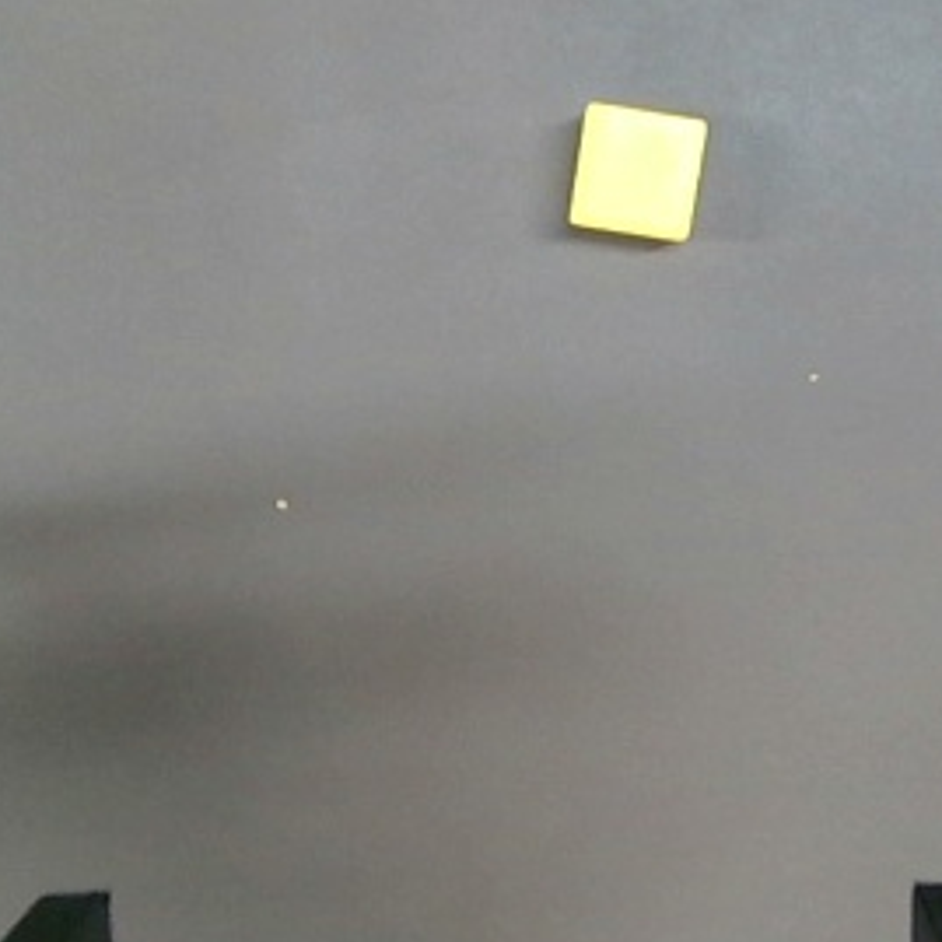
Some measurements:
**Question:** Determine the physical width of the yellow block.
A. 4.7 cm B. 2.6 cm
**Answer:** A.

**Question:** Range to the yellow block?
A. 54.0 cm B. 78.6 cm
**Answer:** A.

